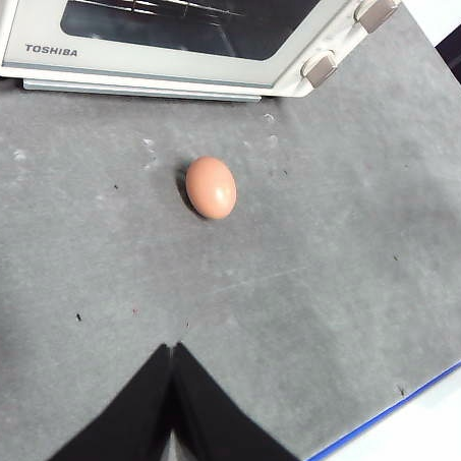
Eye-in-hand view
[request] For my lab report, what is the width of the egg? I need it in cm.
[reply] Around 4 cm across.
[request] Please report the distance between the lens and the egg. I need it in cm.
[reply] It's roughly 40 cm from the lens.
